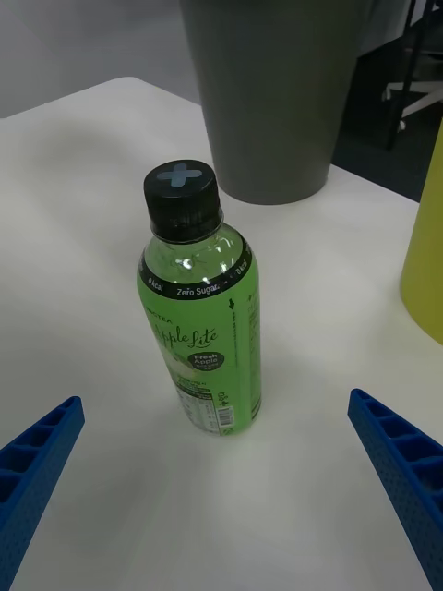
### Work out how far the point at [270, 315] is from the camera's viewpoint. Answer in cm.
35.7 cm.

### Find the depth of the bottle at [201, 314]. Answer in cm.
16.7 cm.

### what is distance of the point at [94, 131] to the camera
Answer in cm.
66.7 cm.

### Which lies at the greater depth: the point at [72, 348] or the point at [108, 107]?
The point at [108, 107].

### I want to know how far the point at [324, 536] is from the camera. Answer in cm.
23.4 cm.

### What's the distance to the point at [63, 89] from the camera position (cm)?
153.0 cm.

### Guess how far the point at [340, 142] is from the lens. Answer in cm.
201.3 cm.

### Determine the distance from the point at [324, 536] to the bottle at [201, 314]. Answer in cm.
18.0 cm.

